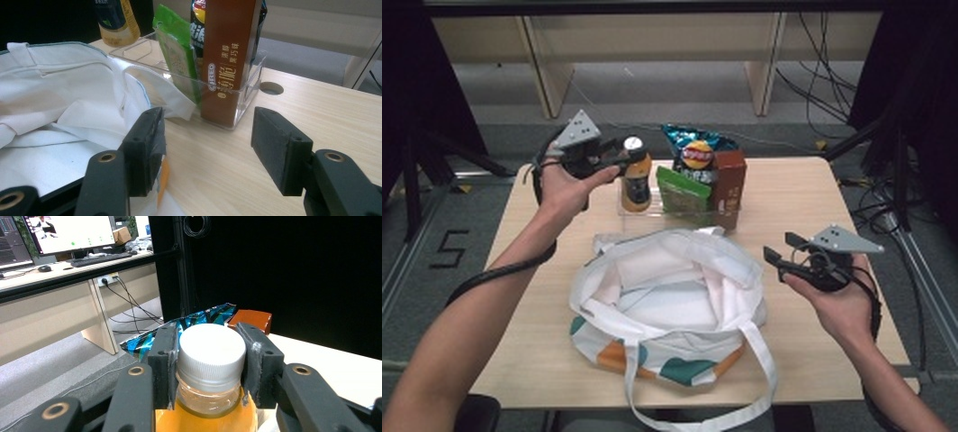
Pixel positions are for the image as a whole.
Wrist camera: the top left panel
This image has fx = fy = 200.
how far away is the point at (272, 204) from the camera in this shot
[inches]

around 8.6 inches

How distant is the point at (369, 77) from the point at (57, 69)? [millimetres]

around 1977 millimetres

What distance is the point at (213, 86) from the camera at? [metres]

around 0.268 metres

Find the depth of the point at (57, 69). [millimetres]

around 249 millimetres

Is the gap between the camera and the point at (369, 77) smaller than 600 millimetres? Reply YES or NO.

NO

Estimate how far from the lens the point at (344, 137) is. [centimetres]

around 29.5 centimetres

